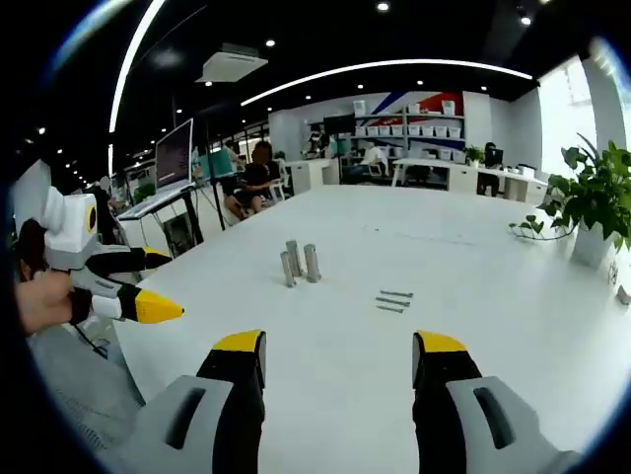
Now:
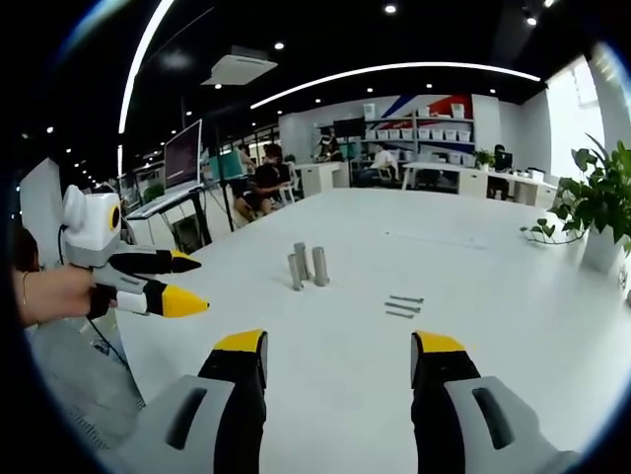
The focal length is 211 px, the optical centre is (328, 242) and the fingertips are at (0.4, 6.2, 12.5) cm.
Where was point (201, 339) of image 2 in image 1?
[195, 339]
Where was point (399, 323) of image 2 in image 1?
[390, 318]
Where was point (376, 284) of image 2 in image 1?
[366, 280]
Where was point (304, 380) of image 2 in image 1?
[300, 375]
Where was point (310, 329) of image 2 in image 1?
[304, 325]
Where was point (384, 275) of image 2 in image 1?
[374, 270]
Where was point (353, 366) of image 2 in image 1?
[347, 361]
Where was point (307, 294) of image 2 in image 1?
[300, 291]
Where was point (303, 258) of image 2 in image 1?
[295, 255]
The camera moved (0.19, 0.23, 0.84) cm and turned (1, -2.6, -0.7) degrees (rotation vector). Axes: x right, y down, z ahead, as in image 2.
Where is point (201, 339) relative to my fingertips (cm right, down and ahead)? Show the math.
Match in image 1: (195, 339)
Lens distortion: too large to triangulate
Depth by eye ≈ 24.1 cm
Right of the camera ≈ -18.4 cm
Down from the camera ≈ 14.0 cm
Offset = (right, down, depth) - fingertips = (-18.4, 14.0, 24.1) - (0.4, 6.2, 12.5) = (-18.8, 7.8, 11.6) cm
Between the fingers? no
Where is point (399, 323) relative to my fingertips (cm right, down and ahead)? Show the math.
Match in image 1: (390, 318)
Lens distortion: small
Corrected for the turn = (390, 318) rotated by (-1, 2.6, 0.7) degrees = (400, 324)
Parallax in x = 400 - 399 = 1 px, too small to triangulate
Depth by eye ≈ 25.0 cm
Right of the camera ≈ 9.3 cm
Down from the camera ≈ 10.6 cm
Offset = (right, down, depth) - fingertips = (9.3, 10.6, 25.0) - (0.4, 6.2, 12.5) = (8.9, 4.4, 12.5) cm
Between the fingers? no
